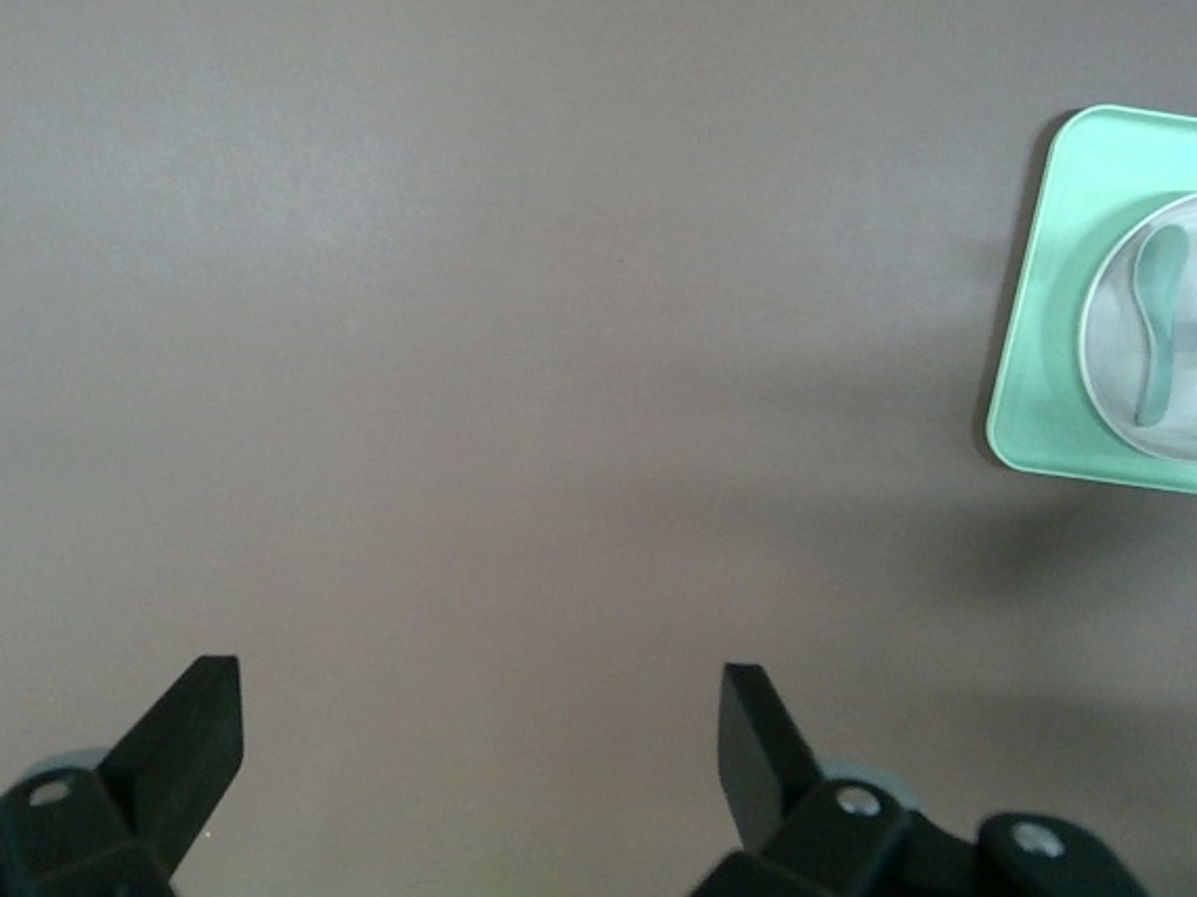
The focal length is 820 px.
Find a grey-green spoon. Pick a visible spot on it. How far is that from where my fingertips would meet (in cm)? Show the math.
Where the fingertips would meet: pixel (481, 710), depth ≈ 16.4 cm
Grey-green spoon: pixel (1162, 256), depth ≈ 56.6 cm
Forward = object depth − fingertip depth = 56.6 − 16.4 = 40.2 cm
Right of the fingertips ≈ 45.3 cm
Down from the fingertips ≈ -16.5 cm
Distance = √(forward² + right² + down²) = √(40.2² + 45.3² + (-16.5)²) = 62.8 cm
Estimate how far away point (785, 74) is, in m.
0.576
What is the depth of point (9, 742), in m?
0.636
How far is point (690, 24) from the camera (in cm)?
57.1
